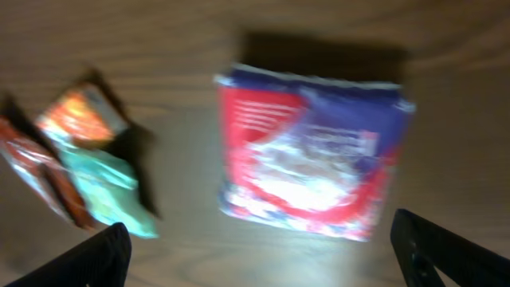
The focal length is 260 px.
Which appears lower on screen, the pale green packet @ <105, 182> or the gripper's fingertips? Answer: The gripper's fingertips.
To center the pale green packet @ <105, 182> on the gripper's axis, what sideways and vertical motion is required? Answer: 140 mm left, 64 mm down.
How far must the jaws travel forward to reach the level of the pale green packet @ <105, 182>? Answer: 133 mm.
